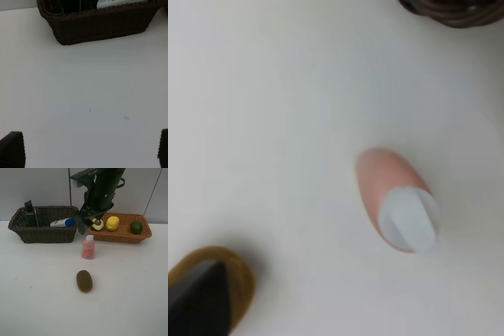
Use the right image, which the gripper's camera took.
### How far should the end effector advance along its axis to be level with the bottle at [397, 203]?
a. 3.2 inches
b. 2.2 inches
a

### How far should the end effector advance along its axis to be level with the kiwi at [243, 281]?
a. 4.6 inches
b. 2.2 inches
a

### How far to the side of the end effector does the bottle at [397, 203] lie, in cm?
Right 1.4 centimeters

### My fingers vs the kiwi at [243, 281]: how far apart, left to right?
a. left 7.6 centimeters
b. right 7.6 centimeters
a

